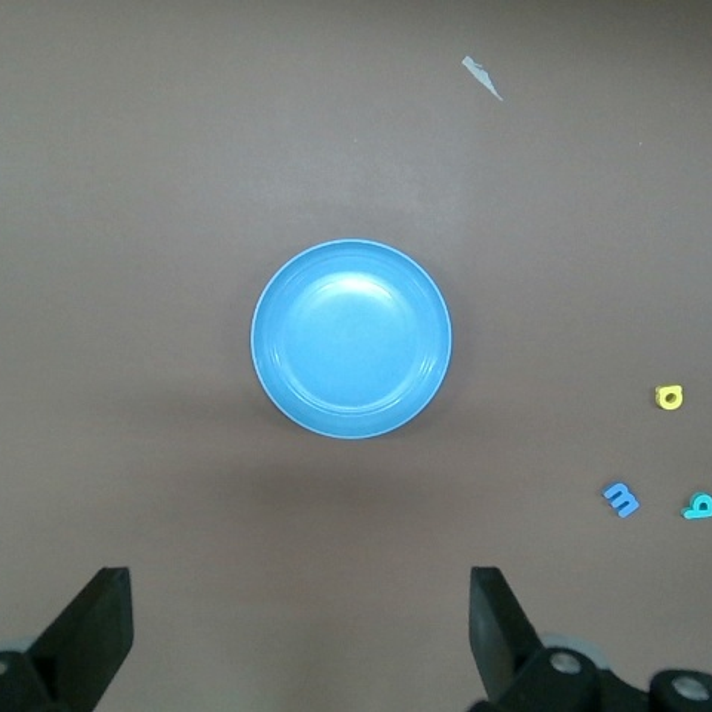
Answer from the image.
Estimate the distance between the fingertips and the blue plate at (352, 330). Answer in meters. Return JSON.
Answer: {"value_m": 0.426}
